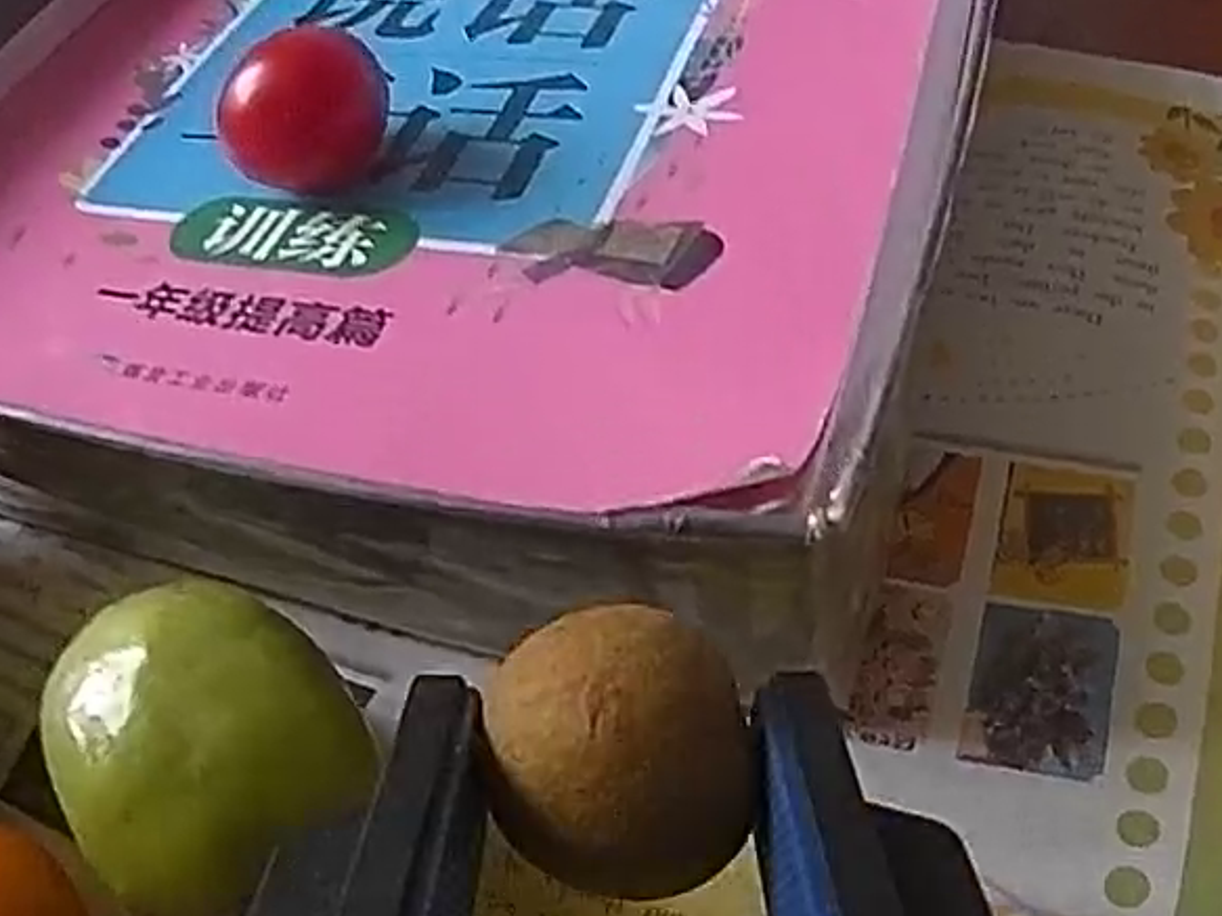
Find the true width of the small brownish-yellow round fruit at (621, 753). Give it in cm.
2.4cm
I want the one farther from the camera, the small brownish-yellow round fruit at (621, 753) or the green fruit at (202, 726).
The green fruit
